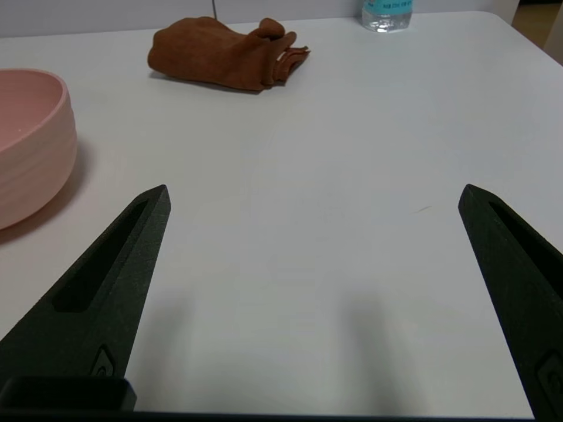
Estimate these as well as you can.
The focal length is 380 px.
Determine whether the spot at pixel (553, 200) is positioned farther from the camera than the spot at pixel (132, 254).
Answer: Yes.
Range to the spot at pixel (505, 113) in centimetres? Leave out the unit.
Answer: 35.2
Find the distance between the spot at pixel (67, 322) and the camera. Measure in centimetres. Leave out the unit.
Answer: 6.9
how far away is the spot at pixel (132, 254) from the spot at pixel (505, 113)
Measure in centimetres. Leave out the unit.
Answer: 37.1
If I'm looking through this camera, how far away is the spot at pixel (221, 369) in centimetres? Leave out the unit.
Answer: 18.9
